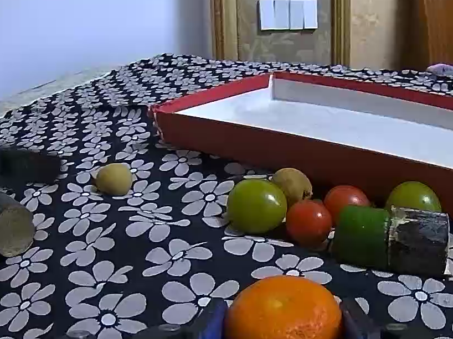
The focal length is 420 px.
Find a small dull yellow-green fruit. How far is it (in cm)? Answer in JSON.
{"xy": [113, 178], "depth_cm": 28.9}
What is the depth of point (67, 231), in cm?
23.7
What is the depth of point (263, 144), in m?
0.294
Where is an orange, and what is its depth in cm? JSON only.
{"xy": [284, 332], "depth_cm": 11.7}
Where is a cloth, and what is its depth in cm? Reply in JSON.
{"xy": [65, 261], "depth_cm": 21.0}
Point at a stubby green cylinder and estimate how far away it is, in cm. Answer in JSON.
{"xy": [361, 235], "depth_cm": 20.4}
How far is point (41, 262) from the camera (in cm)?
20.9
